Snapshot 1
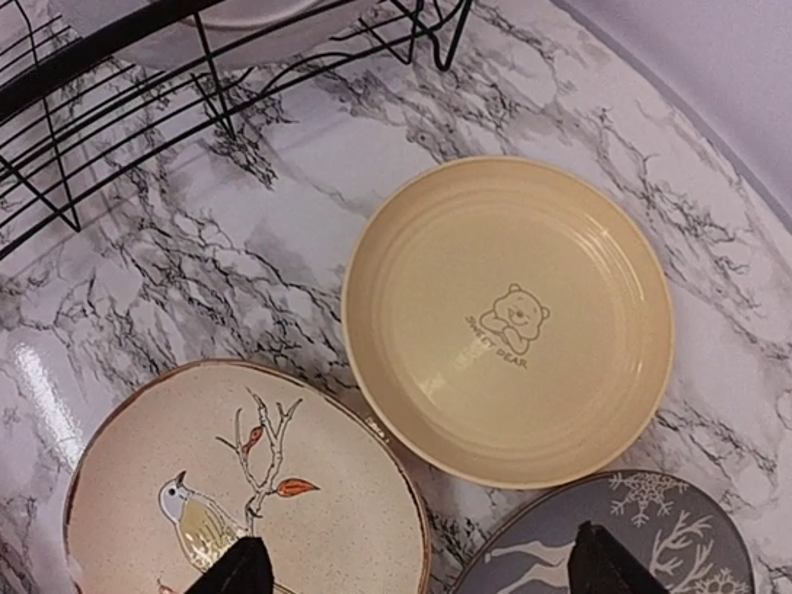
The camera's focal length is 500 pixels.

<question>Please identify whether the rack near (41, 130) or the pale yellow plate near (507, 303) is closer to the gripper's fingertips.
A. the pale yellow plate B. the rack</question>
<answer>A</answer>
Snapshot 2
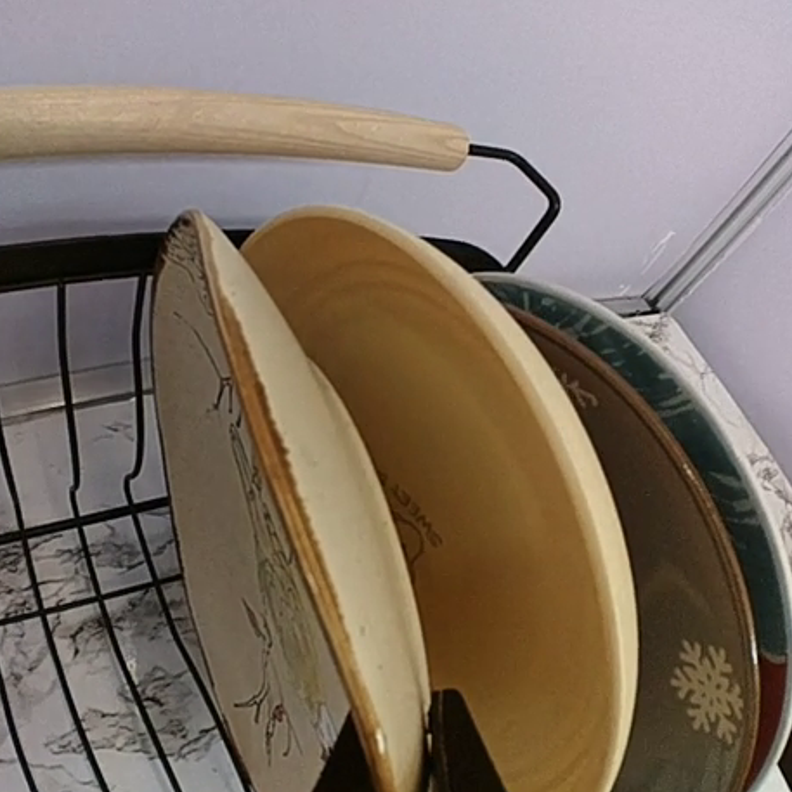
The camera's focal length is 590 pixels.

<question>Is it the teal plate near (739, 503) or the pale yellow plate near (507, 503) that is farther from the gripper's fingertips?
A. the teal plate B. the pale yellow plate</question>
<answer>A</answer>
